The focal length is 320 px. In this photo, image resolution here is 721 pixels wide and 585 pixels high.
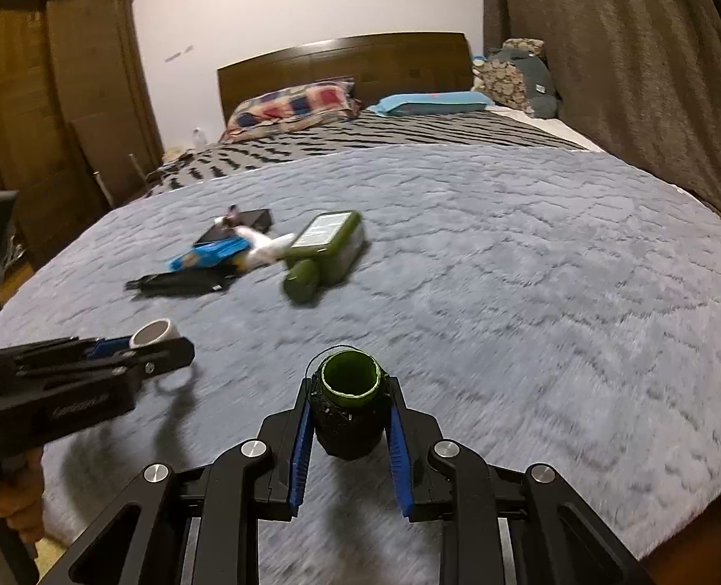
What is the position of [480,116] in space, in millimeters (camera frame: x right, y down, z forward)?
(517, -759, 1170)

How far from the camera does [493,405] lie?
141 millimetres

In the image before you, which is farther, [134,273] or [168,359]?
[134,273]

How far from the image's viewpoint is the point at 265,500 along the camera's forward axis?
0.061 meters

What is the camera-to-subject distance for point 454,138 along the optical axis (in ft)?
2.546

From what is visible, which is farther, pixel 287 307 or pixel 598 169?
pixel 598 169

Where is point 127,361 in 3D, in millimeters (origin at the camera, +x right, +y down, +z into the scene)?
(-110, 31, 122)

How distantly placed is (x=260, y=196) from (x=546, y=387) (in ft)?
1.594

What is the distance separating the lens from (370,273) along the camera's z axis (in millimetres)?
249

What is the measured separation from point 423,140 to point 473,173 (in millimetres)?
373

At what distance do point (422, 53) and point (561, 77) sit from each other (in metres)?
0.837

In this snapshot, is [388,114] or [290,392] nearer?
[290,392]

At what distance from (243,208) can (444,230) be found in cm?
31.3

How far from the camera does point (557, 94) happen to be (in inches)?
41.58

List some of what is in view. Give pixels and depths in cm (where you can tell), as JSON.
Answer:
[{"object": "wooden wardrobe", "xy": [57, 96]}, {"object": "green core", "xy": [351, 379], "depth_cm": 11.3}]

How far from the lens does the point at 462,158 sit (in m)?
0.545

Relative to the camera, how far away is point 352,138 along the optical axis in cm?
89.6

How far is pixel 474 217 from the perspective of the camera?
1.031 feet
